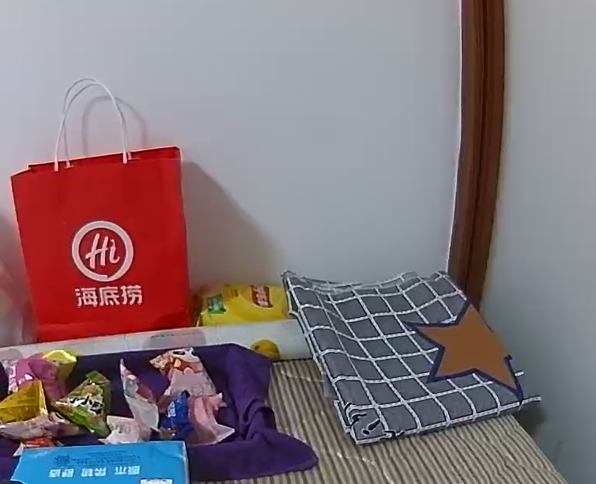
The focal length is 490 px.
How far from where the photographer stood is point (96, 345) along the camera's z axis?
0.585 meters

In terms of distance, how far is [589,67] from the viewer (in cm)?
50.3

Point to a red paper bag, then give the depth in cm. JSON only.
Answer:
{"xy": [106, 240], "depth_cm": 60.3}

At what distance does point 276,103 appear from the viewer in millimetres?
705

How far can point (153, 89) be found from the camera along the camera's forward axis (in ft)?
2.161

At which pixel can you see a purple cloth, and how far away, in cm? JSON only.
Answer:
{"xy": [264, 450], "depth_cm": 42.5}

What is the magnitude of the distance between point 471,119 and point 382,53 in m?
0.173

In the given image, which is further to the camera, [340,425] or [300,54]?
[300,54]

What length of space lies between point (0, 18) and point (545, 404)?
37.69 inches

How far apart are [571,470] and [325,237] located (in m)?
0.511

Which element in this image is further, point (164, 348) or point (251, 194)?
point (251, 194)

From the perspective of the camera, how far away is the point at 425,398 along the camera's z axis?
522 mm

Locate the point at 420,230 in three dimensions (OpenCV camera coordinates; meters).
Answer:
(0.208, -0.025, 0.818)

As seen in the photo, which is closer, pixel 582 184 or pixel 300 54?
pixel 582 184

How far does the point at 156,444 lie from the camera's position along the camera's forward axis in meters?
0.378

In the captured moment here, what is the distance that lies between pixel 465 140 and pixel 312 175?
26.4cm

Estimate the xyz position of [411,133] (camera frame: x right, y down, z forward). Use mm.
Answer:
(183, -179, 760)

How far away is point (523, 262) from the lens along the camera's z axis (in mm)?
686

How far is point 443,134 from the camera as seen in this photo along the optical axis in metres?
0.771
